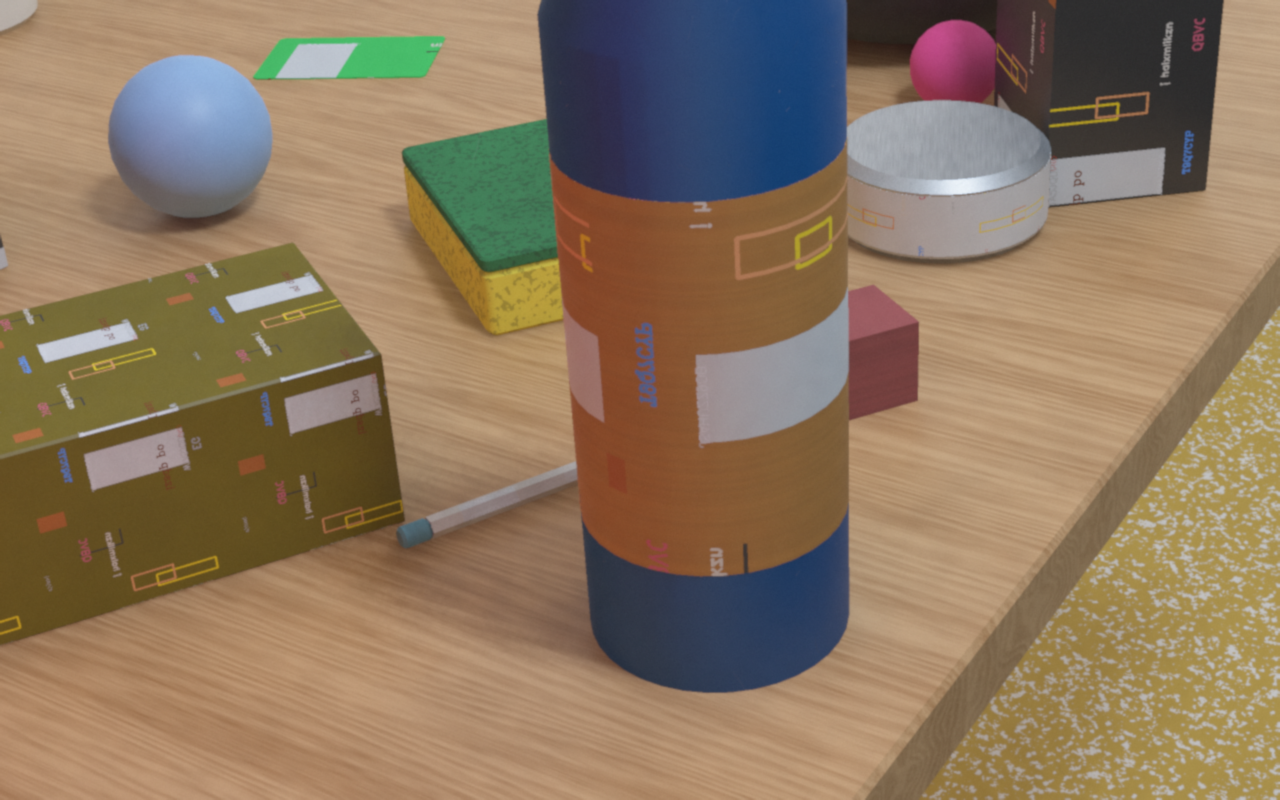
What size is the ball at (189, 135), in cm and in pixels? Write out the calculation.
True span ≈ 6.5 cm
Opposite edges: (124, 86), (256, 185)
Span in the image = sqrt((256 - 124)^2 + (185 - 86)^2) = 165 px
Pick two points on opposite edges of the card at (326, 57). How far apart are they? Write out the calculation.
True span ≈ 8.6 cm
Opposite edges: (265, 59), (435, 56)
Span in the image = sqrt((435 - 265)^2 + (59 - 56)^2) = 170 px
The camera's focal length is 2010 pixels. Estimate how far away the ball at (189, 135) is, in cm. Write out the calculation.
Depth = focal length * true span / span in the image = 2010 * 6.5 / 165 = 79.2 cm
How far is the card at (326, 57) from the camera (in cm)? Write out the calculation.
Depth = focal length * true span / span in the image = 2010 * 8.6 / 170 = 101.7 cm
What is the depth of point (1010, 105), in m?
0.839
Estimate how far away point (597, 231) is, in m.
0.496
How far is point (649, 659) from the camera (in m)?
0.559
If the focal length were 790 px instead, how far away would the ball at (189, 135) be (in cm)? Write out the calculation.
Depth = focal length * true span / span in the image = 790 * 6.5 / 165 = 31.1 cm
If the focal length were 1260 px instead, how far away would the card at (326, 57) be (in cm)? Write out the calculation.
Depth = focal length * true span / span in the image = 1260 * 8.6 / 170 = 63.7 cm
